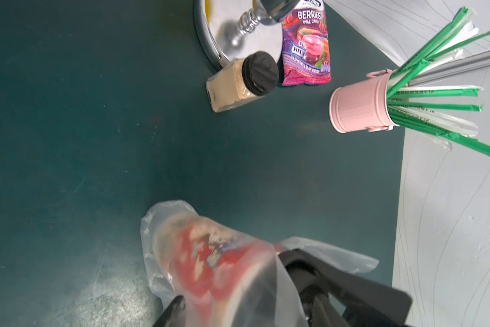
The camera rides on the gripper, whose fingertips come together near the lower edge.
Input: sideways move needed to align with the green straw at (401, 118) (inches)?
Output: right 10.4
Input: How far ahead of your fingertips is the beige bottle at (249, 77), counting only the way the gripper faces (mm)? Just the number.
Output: 198
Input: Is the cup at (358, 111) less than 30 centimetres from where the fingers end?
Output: No
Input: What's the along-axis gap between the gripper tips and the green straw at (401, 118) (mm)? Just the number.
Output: 332
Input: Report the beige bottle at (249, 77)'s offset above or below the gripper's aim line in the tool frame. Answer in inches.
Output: up 2.9
